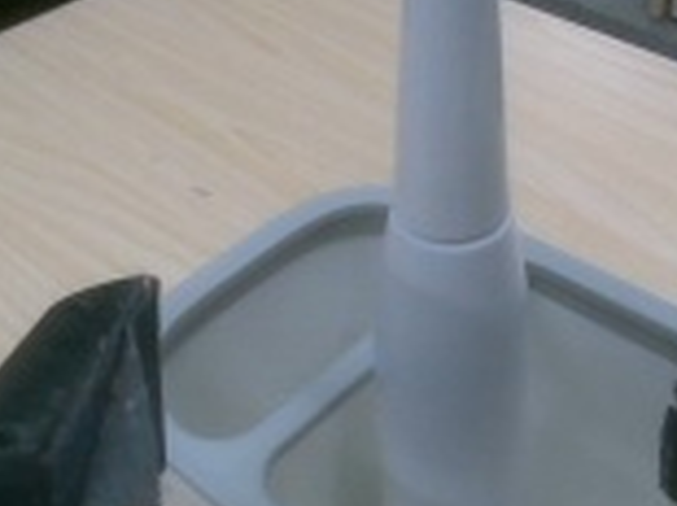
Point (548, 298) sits 181 mm from the camera.
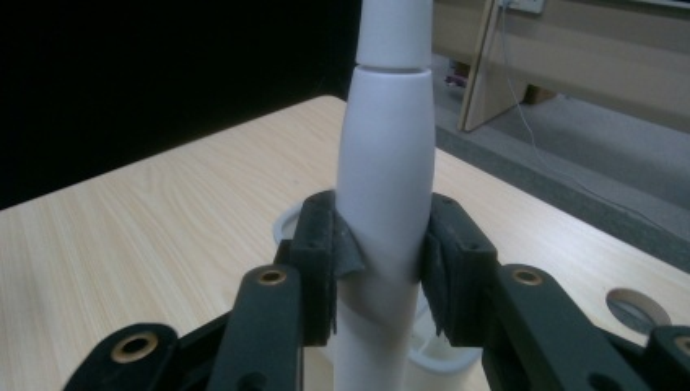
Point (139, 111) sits 660 mm from the camera.
